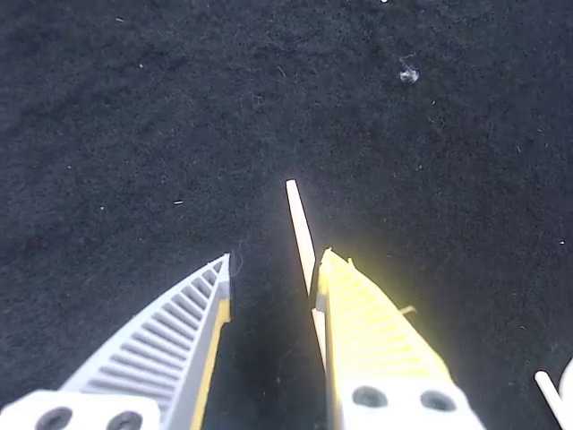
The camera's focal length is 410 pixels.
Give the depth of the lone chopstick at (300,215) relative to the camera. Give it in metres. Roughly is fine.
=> 0.16 m
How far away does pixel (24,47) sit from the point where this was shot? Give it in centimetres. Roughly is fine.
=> 14 cm
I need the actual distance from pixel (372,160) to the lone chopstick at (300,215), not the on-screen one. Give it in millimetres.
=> 41 mm
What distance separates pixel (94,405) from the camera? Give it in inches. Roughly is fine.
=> 3 in
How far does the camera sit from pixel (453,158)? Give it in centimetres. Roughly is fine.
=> 18 cm
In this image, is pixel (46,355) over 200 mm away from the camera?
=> No
